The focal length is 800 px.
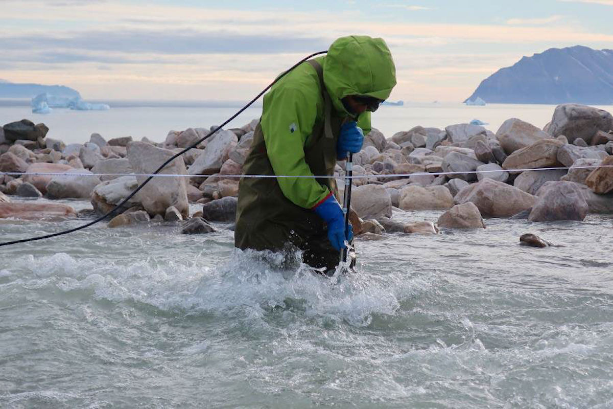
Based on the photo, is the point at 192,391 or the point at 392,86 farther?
the point at 392,86

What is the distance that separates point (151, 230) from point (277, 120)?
417 cm

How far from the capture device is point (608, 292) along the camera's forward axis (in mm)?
4969

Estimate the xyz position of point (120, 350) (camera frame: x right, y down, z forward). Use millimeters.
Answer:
(-879, 690, 3773)

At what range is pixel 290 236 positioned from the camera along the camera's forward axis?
169 inches

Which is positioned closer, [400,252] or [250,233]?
[250,233]

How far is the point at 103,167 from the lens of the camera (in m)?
12.2

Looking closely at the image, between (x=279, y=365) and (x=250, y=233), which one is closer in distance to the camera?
(x=279, y=365)

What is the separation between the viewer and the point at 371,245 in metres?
6.91

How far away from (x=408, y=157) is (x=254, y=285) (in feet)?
32.2

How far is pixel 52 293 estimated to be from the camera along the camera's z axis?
4.77m

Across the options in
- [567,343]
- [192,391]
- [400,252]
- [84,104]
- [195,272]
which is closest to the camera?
[192,391]

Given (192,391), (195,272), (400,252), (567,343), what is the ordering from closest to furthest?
(192,391), (567,343), (195,272), (400,252)

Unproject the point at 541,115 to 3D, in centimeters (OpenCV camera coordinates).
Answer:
(1170, -442, 3975)

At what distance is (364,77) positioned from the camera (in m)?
3.90

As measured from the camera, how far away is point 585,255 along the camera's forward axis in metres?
6.40

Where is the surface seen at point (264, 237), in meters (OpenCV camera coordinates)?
(-0.23, 0.18, 4.30)

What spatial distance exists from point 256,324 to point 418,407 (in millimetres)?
1228

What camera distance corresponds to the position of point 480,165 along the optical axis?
428 inches

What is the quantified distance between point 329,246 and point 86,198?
23.4ft

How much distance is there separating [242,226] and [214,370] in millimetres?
1058

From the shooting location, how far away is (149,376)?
342 cm

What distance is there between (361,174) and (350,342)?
7.81 m
